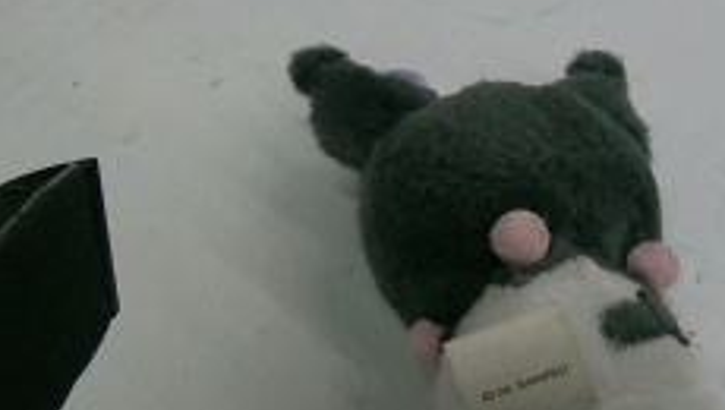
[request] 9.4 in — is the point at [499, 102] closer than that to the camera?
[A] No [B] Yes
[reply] B
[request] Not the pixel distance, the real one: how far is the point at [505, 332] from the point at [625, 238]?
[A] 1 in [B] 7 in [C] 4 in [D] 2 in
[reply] D
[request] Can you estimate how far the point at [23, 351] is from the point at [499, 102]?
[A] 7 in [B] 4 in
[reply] B
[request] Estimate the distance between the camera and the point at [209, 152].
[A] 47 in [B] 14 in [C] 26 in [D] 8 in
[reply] D
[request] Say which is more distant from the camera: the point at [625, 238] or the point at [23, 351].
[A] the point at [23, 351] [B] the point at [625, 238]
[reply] B
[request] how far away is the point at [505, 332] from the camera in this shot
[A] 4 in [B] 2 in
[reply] A
